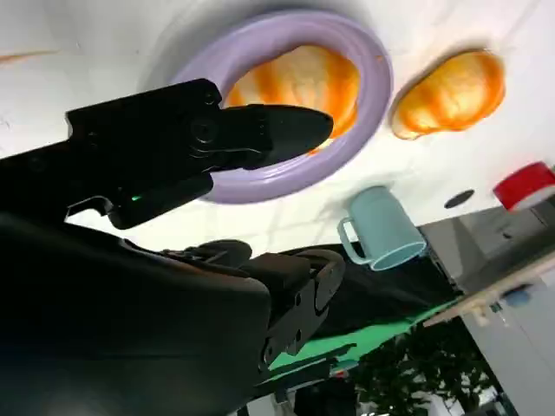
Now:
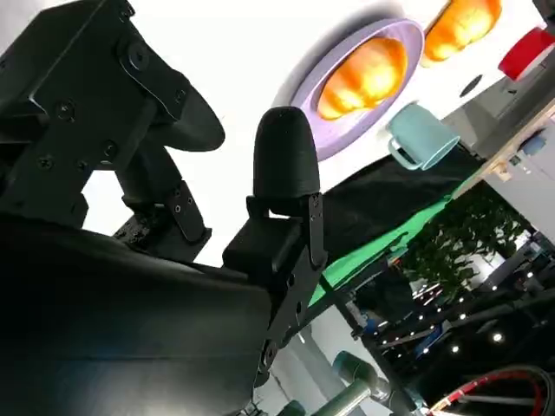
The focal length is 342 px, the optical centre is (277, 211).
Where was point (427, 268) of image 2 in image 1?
[380, 392]
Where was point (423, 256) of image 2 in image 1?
[379, 378]
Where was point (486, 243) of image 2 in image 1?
[449, 387]
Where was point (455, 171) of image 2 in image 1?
[426, 293]
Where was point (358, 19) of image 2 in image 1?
out of view
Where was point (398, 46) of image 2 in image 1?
[349, 67]
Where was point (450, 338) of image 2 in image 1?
out of view
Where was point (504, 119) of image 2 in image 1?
[494, 261]
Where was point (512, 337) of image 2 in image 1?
out of view
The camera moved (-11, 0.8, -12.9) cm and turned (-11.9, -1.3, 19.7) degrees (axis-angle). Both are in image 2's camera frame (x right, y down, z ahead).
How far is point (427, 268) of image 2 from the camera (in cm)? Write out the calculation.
Match in image 1: (380, 392)
Lens distortion: small
With the camera's turn undone = (380, 392) rotated by (11.9, 1.3, -19.7) degrees = (421, 269)
Shift in x = 421 - 427 = -6 px, too small to triangulate
Estimated depth ~ 429.6 cm
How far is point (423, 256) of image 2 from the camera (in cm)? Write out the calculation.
Match in image 1: (379, 378)
Lens distortion: small
With the camera's turn undone = (379, 378) rotated by (11.9, 1.3, -19.7) degrees = (417, 258)
Shift in x = 417 - 423 = -6 px, too small to triangulate
Estimated depth ~ 431.1 cm
